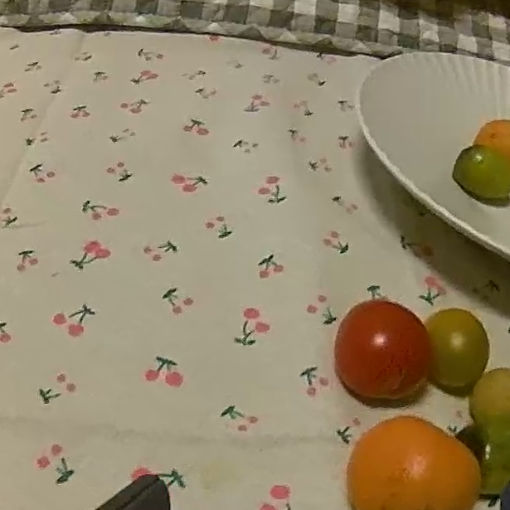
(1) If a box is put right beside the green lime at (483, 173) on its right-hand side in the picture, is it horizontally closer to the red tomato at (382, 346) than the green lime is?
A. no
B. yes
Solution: A
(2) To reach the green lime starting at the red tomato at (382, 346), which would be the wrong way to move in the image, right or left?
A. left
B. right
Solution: A
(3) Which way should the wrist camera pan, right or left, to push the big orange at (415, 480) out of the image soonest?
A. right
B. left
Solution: B
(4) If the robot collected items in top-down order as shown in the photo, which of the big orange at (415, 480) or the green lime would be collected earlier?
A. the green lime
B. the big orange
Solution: A
